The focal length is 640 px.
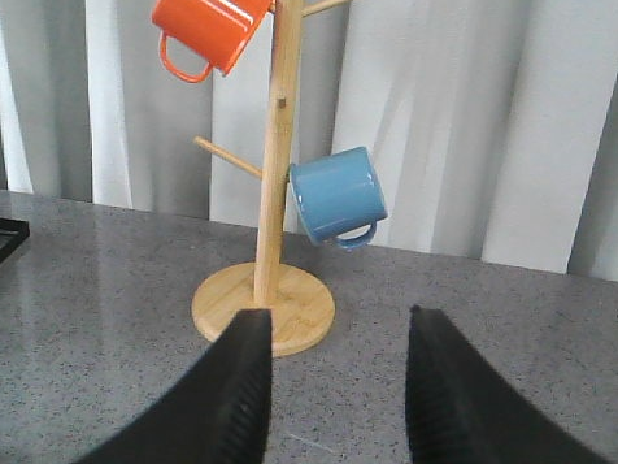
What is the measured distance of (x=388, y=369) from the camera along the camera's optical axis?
55.6 cm

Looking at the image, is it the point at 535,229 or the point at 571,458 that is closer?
the point at 571,458

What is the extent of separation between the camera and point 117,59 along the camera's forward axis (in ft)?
2.152

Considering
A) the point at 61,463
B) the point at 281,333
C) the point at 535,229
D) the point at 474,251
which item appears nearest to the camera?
the point at 61,463

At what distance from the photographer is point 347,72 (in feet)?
2.124

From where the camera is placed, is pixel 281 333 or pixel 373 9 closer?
pixel 281 333

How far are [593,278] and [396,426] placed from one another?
0.343m

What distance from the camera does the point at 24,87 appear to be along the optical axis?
0.702m

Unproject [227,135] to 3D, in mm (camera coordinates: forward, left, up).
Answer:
(695, 88, 104)

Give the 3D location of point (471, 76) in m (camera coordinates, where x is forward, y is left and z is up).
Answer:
(0.632, -0.164, 0.157)

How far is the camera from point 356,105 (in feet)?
2.166

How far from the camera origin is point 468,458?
75mm

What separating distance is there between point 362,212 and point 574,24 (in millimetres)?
271

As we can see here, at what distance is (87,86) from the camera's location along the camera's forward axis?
2.311 feet

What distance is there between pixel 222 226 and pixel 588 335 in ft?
1.328

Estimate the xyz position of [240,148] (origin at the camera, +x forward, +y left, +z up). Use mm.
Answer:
(696, 74, 91)

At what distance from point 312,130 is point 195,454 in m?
0.639

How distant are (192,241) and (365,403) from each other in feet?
0.932

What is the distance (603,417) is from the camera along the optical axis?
528 millimetres

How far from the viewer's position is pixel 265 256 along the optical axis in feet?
1.893

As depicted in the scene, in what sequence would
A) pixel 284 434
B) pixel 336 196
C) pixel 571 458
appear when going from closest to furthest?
1. pixel 571 458
2. pixel 284 434
3. pixel 336 196

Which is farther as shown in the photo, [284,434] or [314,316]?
[314,316]
